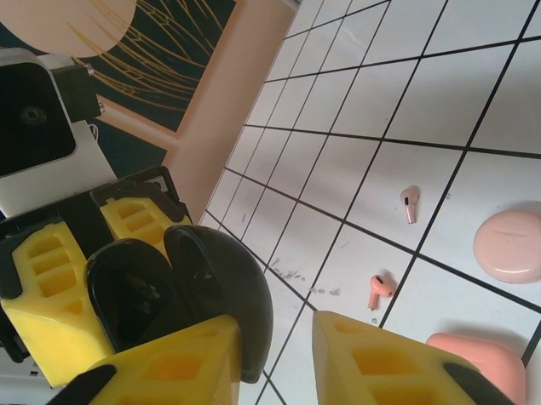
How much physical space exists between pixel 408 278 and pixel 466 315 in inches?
2.16

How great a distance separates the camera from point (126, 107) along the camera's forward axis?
2.227ft

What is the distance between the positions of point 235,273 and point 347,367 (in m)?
0.034

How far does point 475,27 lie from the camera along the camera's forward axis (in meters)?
0.325

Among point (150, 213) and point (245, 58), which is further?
point (245, 58)

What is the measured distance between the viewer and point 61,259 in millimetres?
118

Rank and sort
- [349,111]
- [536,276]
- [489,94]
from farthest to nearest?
[349,111] > [489,94] > [536,276]

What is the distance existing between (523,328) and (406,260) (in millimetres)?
98

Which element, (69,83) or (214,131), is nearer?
(69,83)

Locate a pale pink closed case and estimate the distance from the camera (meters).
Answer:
[509,245], 0.216 meters

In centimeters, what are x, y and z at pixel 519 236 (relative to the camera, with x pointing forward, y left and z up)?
(21.3, -15.9, -2.2)

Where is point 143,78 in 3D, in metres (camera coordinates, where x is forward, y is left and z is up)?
(0.680, 0.257, 0.251)

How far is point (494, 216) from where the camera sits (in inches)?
9.14

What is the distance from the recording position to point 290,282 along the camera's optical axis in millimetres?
412

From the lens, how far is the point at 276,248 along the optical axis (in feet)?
1.523

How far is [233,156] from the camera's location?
2.322ft

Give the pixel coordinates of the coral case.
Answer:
(475, 361)

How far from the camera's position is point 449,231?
27.3cm

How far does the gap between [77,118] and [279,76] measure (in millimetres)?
563
